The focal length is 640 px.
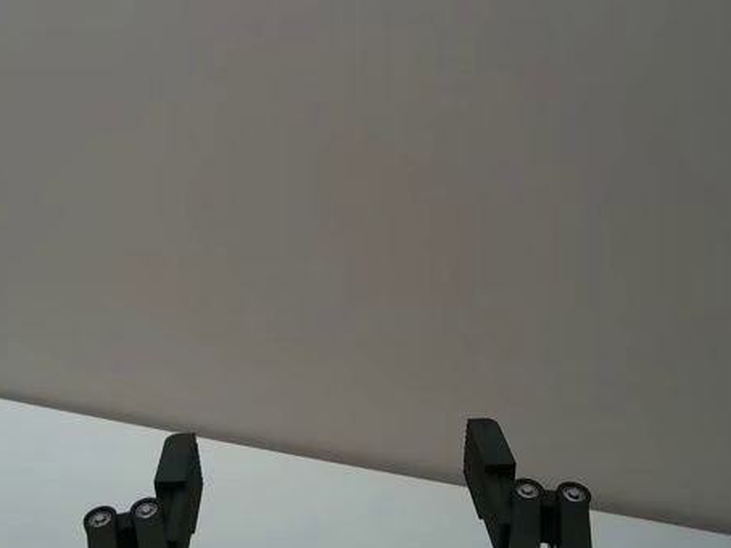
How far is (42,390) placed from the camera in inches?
18.96

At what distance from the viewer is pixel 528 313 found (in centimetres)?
41.0

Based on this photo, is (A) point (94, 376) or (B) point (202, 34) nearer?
(B) point (202, 34)

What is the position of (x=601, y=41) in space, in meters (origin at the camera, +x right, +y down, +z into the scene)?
(0.127, -0.126, 0.351)

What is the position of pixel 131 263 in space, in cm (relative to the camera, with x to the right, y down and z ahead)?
(-16.5, -0.7, 43.5)

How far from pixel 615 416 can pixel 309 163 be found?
259 mm

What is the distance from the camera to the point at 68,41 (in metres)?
0.39

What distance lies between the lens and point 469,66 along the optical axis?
1.197 ft

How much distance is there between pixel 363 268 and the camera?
16.28 inches

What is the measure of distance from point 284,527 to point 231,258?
17.7cm

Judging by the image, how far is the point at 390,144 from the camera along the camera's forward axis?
385 millimetres

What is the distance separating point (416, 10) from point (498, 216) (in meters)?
0.13

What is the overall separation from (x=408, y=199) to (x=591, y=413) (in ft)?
0.62

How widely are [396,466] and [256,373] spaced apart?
0.404 feet

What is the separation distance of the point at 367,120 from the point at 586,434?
253 millimetres

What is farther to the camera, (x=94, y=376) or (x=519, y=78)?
(x=94, y=376)

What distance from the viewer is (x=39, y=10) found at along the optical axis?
0.38 metres

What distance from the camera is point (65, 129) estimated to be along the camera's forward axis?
40.8cm

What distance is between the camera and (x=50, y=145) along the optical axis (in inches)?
16.26

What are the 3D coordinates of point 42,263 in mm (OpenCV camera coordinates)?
(-235, -8, 445)

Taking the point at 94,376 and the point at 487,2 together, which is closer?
the point at 487,2
